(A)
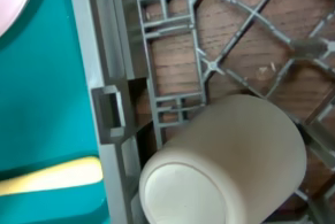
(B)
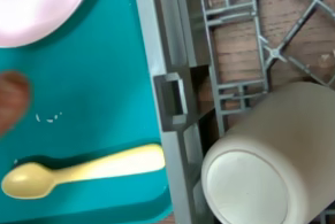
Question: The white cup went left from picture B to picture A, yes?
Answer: yes

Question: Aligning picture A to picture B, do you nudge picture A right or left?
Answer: right

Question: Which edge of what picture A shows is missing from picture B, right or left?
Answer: right

